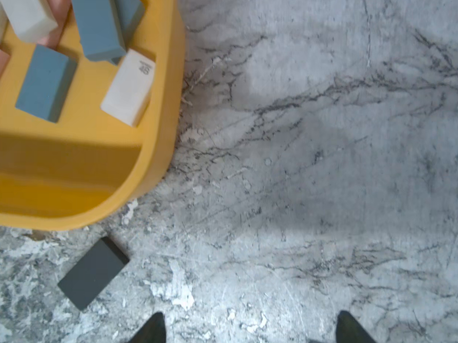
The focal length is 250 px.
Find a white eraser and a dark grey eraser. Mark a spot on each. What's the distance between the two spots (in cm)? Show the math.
White eraser: pixel (129, 87), depth ≈ 17.0 cm
Dark grey eraser: pixel (92, 278), depth ≈ 17.5 cm
Gap in the image plane ≈ 12.7 cm
Depth gap = 17.5 - 17.0 = 0.5 cm
Total distance = √(gap in the image plane² + depth gap²) = √(12.7² + 0.5²) = 12.7 cm
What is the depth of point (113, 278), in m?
0.179
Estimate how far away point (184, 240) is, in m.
0.183
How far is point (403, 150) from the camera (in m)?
0.182
